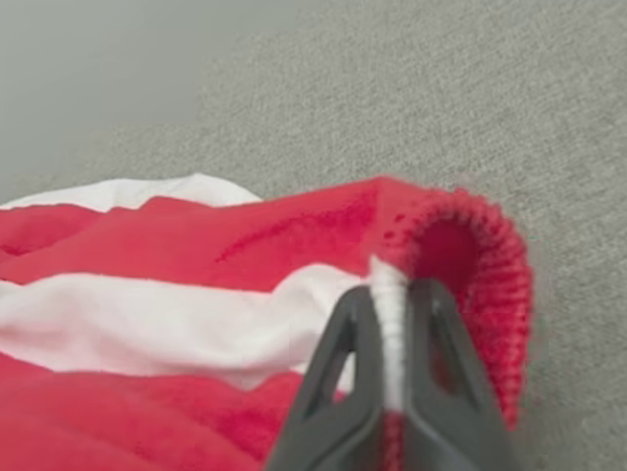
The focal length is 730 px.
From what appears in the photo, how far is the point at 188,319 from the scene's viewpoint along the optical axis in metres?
0.157

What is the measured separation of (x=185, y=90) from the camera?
1.022ft

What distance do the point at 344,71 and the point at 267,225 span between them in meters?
0.091

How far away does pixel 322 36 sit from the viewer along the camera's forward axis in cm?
26.3

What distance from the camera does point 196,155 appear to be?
254 mm

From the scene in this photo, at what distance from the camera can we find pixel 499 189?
0.153 metres

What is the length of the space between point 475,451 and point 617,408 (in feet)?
0.160

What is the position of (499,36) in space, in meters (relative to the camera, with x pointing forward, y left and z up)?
(0.192, -0.050, 0.053)

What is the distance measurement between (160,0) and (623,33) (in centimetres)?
52.1

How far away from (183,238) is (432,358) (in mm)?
101

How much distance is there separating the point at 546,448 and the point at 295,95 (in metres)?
0.158

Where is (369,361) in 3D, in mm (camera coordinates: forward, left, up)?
(88, -7, -15)

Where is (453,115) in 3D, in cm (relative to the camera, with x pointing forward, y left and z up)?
(18.1, -3.5, 3.0)

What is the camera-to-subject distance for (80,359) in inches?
7.03

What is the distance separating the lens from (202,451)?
0.136 metres

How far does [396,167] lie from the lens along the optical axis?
180 mm

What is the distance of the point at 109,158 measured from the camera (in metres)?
0.303
